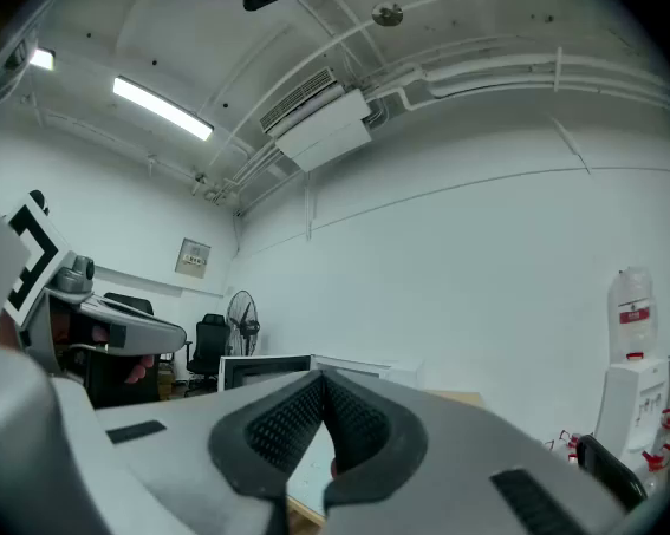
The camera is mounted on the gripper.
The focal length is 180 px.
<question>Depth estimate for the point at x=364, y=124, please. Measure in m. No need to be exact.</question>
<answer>1.40 m.</answer>
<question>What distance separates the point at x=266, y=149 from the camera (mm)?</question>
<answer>1845 mm.</answer>
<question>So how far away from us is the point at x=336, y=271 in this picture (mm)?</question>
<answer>1530 mm.</answer>
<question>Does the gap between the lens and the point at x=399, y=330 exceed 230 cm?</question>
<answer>No.</answer>
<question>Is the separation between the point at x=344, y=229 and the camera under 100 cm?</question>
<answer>No.</answer>
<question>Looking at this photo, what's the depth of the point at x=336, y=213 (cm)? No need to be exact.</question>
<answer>174 cm.</answer>
